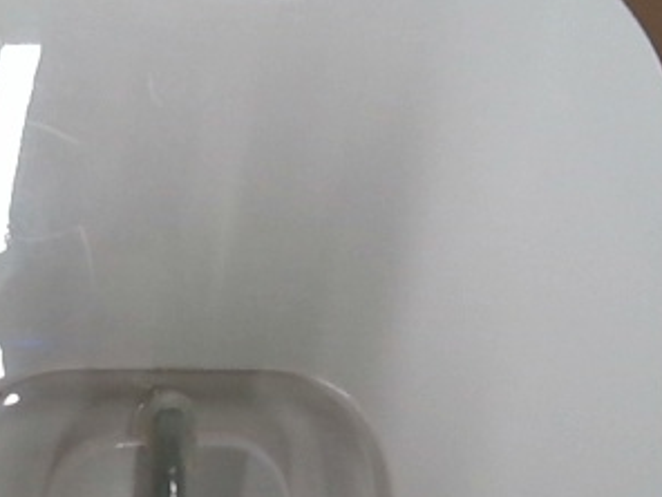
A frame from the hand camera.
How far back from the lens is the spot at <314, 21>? 0.180 metres.
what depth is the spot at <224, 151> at 0.176 metres.
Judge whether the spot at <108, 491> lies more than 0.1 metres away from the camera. Yes.
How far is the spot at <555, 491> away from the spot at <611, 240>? 0.055 metres.
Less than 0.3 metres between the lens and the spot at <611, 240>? Yes.
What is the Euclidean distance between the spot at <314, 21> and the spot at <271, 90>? 0.016 metres.
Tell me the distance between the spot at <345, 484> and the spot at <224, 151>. 0.074 metres.
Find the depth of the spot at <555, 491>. 0.187 metres.
